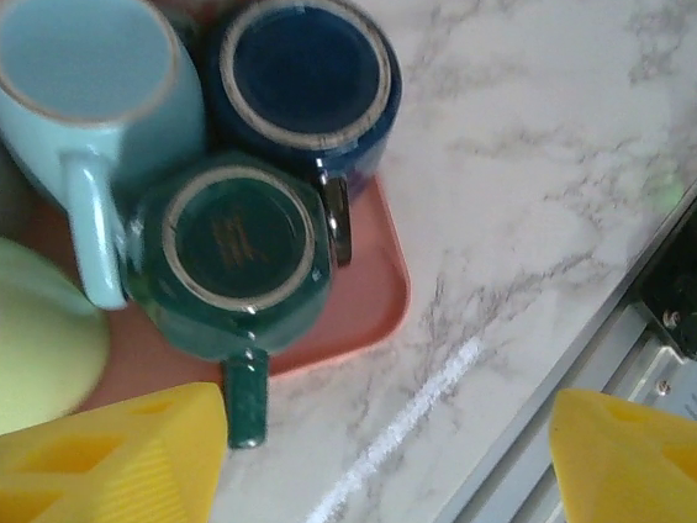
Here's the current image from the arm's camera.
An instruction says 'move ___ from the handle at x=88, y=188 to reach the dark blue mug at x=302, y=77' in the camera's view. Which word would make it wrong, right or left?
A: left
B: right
A
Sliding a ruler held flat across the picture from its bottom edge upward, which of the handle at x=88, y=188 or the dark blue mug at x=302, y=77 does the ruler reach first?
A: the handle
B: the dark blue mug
A
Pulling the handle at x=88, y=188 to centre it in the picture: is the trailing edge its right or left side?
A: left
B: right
A
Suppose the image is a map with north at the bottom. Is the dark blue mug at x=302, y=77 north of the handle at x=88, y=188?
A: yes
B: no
B
